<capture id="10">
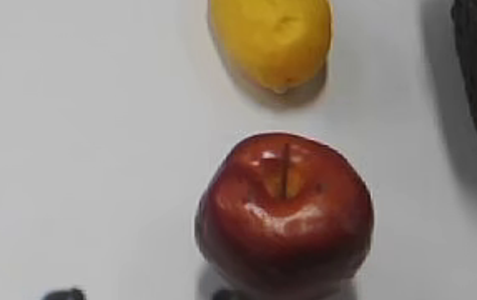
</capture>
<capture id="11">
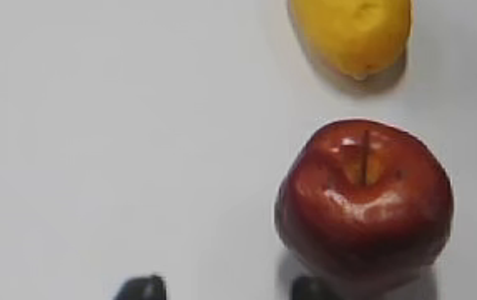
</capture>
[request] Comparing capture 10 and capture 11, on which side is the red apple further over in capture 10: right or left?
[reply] Left.
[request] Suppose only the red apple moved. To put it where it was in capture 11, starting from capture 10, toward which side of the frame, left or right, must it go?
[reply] Right.
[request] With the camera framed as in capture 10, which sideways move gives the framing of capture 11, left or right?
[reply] Left.
